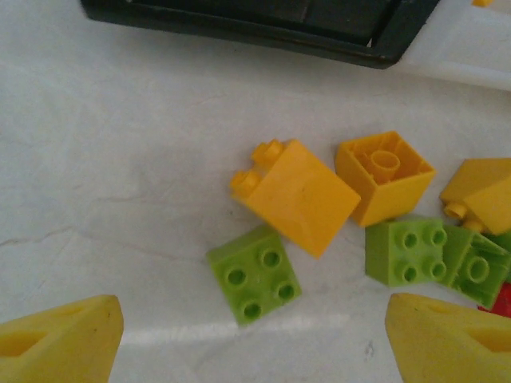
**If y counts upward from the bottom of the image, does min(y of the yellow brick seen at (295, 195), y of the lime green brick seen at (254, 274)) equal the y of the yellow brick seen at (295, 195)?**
No

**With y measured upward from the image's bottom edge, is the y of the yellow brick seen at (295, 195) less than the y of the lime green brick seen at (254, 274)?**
No

